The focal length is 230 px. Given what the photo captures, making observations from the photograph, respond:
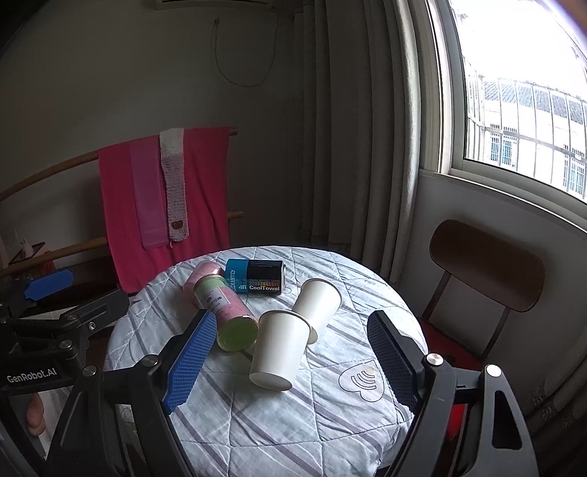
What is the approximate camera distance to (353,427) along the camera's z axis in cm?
18.1

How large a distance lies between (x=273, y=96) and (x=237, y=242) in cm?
101.6

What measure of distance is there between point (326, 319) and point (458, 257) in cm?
56.4

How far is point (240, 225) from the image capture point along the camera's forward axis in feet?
4.910

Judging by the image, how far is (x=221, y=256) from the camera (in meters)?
0.566

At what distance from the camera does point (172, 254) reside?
1081 millimetres

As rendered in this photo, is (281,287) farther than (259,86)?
No

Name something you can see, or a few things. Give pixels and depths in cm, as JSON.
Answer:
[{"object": "blue-black CoolTowel can", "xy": [255, 276], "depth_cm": 40.3}, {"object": "pink-and-green canister", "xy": [227, 311], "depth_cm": 28.6}, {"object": "brown chair", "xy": [483, 270], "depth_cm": 52.7}]

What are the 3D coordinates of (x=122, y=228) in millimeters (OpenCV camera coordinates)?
(-834, -61, 922)

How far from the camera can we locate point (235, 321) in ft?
0.910

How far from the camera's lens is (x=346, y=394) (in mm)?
224

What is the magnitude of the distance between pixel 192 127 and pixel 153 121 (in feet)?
0.830

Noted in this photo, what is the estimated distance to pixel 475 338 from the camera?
58.9 cm

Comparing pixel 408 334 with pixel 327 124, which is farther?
pixel 327 124

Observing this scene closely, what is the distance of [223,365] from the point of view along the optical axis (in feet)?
0.874

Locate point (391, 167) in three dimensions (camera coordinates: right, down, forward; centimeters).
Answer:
(36.9, -27.1, 80.4)

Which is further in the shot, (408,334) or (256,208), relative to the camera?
(256,208)

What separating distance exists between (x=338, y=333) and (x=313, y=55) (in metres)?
1.341
